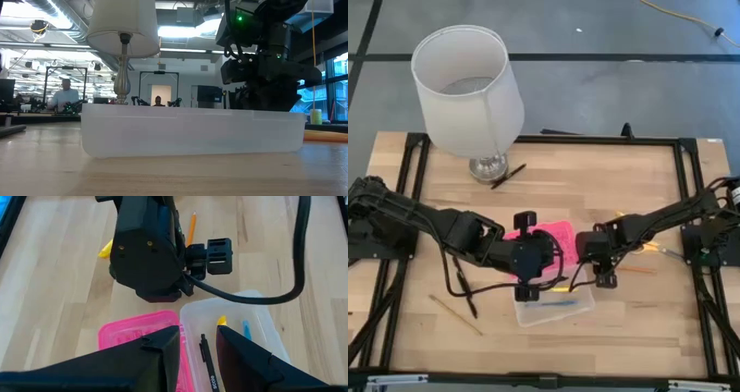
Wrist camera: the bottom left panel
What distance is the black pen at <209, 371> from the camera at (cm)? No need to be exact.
33
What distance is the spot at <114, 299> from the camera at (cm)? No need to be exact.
42
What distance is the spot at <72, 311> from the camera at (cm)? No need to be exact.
42
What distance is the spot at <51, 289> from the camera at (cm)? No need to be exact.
45
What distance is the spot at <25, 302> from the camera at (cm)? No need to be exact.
44
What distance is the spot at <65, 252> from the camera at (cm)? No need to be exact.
48
